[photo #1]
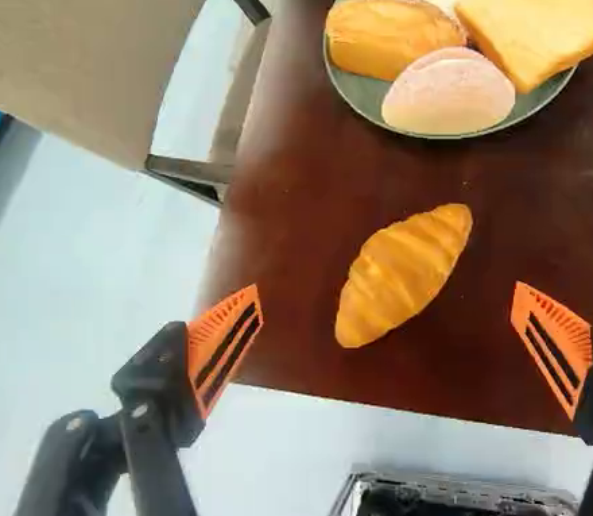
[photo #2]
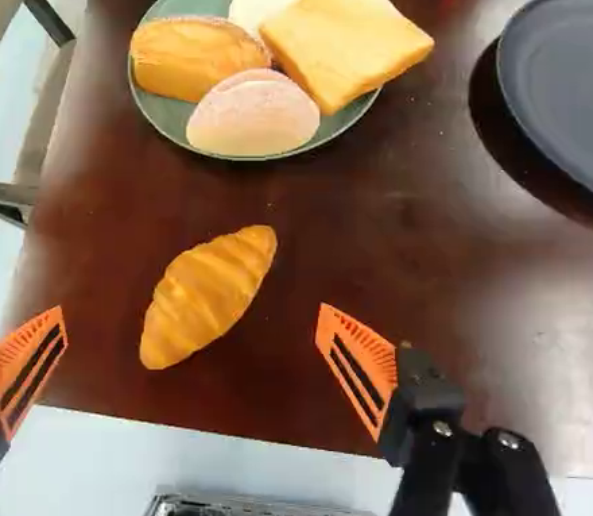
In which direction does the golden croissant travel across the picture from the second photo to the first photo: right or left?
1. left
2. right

2

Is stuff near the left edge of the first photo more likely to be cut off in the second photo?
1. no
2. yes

2

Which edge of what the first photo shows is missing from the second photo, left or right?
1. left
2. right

1

